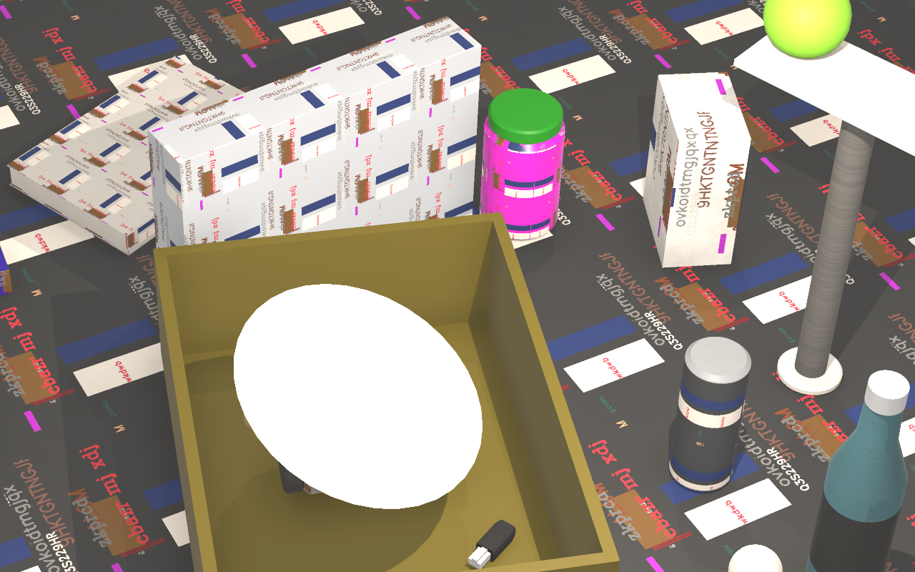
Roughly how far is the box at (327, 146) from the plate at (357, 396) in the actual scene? approx 0.9ft
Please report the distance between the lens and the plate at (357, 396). Looks like 5.7ft.
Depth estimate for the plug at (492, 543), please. 5.7ft from the camera.
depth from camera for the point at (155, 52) The point at (155, 52) sits about 7.3ft away.
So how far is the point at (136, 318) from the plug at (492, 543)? I'd say 1.4ft.
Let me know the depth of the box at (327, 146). Around 6.2ft.
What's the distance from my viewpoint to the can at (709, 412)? I'd say 5.7ft.
